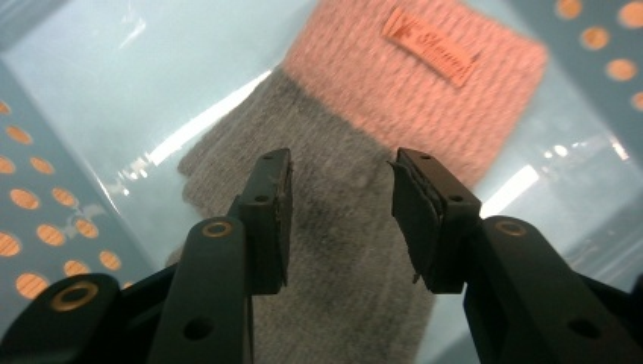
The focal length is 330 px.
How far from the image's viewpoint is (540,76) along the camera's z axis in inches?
5.53

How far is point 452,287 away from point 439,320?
7.4cm

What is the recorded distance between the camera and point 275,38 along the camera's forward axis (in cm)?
14.4

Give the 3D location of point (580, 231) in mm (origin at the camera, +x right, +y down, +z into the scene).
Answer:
(113, 22, 142)

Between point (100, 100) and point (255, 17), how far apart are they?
77mm

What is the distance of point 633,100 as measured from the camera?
4.93 inches

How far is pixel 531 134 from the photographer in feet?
0.468

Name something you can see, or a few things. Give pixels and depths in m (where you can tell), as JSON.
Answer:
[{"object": "pink knitted band", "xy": [425, 84]}, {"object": "grey knit", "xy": [334, 251], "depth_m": 0.137}, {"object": "small sewn label", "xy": [431, 46], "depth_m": 0.139}]

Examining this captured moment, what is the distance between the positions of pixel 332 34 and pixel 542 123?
0.326ft

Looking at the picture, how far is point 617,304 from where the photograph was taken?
2.41 inches

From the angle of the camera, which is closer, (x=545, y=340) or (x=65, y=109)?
(x=545, y=340)

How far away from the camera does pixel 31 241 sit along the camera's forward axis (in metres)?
0.101

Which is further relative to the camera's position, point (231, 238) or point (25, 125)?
point (25, 125)

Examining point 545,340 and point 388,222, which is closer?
point 545,340

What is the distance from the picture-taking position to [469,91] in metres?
0.139

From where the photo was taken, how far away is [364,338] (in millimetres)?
140

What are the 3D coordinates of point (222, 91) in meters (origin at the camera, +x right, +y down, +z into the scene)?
(-0.043, -0.039, 0.143)

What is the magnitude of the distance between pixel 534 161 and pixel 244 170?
0.410ft
